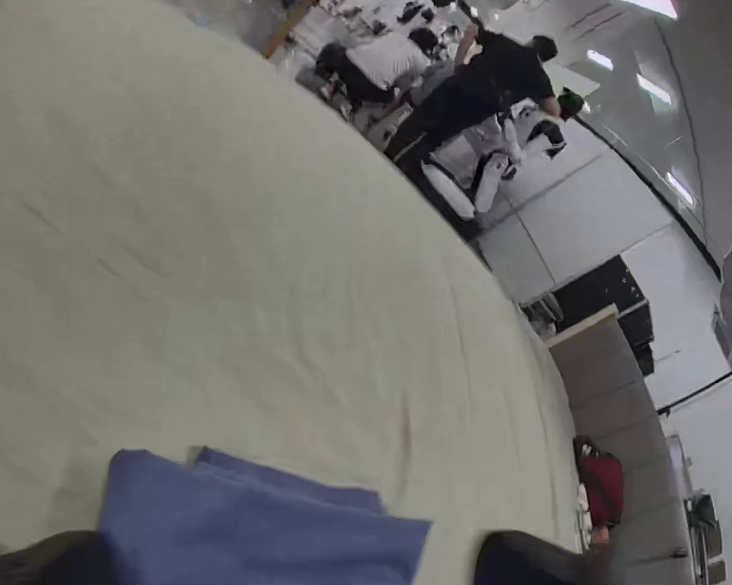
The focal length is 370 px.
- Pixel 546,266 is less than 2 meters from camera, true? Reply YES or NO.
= NO.
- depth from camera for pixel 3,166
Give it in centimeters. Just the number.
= 18.2
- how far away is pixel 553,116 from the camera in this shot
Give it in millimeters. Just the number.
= 2264
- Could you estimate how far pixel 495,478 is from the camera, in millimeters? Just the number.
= 499
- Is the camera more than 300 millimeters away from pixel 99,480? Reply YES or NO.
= NO.
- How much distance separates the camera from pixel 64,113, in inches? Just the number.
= 10.1
